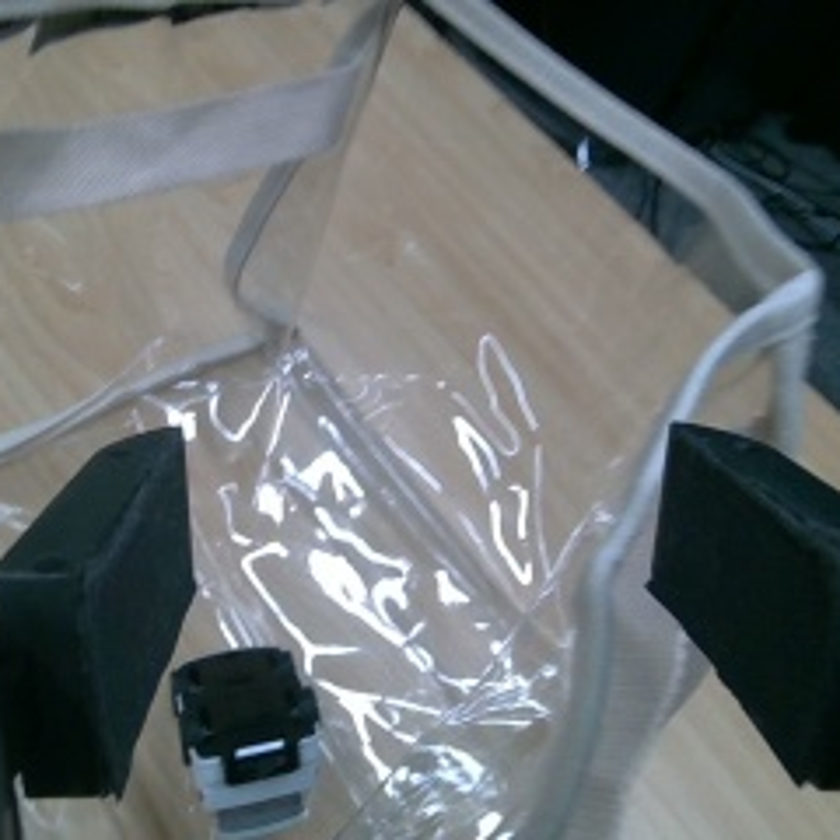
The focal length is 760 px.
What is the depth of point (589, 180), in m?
0.501
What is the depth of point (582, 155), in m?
1.559
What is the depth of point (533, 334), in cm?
41.1
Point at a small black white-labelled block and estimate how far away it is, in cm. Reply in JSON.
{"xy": [243, 701], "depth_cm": 22.3}
